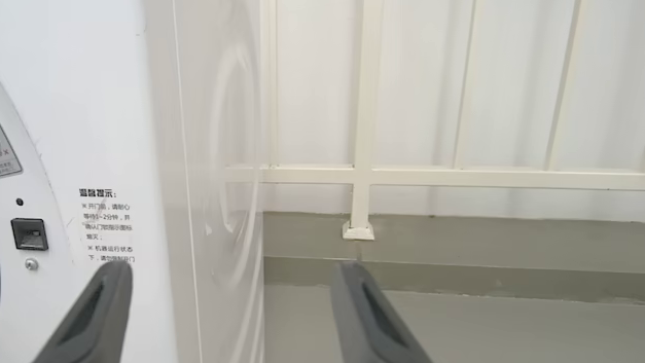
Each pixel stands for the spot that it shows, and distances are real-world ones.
As the crow flies, the spot at (162, 91) to the spot at (538, 63) is 106.3 centimeters.
Measured from the camera, the spot at (162, 91) is 26.7 centimeters away.
The camera is separated from the spot at (85, 79) by 24.9 centimeters.
The spot at (478, 160) appears at a camera distance of 124.0 centimeters.
The camera sees the spot at (13, 122) at a depth of 27.3 centimeters.
The 3D distance between the spot at (501, 22) and the spot at (478, 160) comes to 30.1 centimeters.
The range from the camera to the spot at (538, 63) is 116.7 centimeters.
The spot at (501, 22) sits 114.0 centimeters from the camera.
